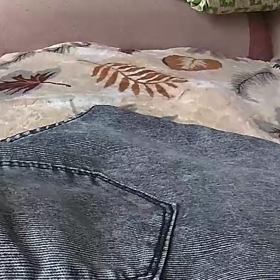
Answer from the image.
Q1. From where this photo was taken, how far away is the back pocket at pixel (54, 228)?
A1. 12.6 centimeters

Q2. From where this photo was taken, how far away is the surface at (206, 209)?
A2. 17.7 centimeters

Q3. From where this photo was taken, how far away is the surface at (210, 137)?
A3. 25.5 centimeters

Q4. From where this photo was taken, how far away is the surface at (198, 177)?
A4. 20.8 centimeters

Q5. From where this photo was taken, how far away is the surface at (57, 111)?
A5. 30.5 centimeters

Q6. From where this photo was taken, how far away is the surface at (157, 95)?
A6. 37.2 centimeters

